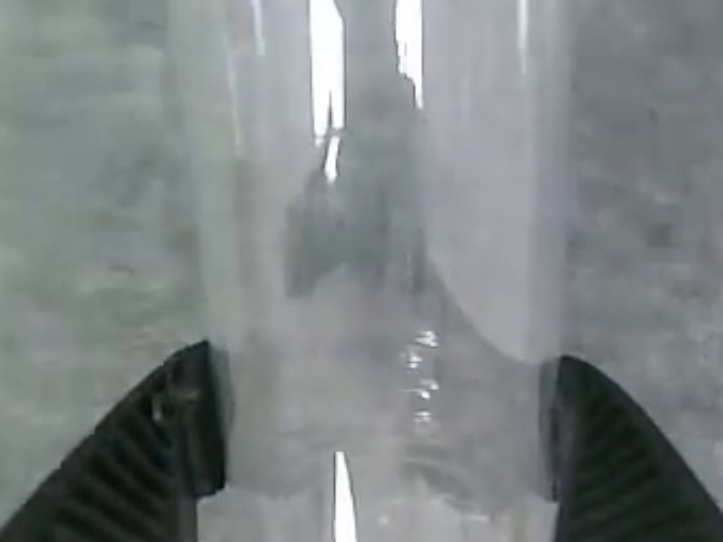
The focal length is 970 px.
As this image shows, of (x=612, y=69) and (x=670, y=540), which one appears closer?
(x=670, y=540)

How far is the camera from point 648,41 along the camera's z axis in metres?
0.144

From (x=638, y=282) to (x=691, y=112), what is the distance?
0.029 metres

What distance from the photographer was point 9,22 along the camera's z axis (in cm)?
14.0

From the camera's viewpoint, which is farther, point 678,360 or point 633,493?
point 678,360

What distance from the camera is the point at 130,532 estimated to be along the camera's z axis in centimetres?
10.1

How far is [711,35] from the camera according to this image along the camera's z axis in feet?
0.473

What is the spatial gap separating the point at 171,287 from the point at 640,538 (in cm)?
8.4

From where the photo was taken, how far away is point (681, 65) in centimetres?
14.5

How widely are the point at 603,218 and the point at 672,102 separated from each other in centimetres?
2.1

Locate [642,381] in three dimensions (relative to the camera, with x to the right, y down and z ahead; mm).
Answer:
(48, 19, 162)

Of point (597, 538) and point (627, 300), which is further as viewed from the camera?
point (627, 300)

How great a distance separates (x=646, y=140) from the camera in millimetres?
149

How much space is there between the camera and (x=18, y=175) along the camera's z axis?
0.480 feet

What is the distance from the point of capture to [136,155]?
146 mm

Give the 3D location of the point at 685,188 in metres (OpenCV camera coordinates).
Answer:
(0.052, -0.013, 0.152)

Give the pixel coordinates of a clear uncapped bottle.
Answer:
[371,140]

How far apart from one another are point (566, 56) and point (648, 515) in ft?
0.233
